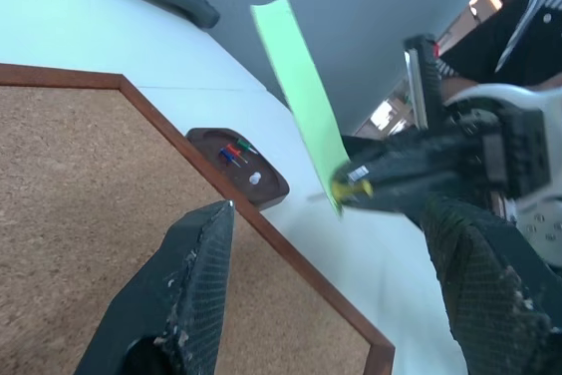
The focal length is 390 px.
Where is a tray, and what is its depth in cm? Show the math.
Pixel: (240, 167)
Edge pixels: (205, 128), (279, 202)
Apparent span = √((279 − 205)² + (202 − 128)²) = 105 px
True span ≈ 10.0 cm
Distance from the camera = focal length × true span / apparent span = 390 × 10.0 / 105 = 37.1 cm
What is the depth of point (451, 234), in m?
0.087
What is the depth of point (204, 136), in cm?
35.8
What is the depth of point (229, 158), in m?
0.348
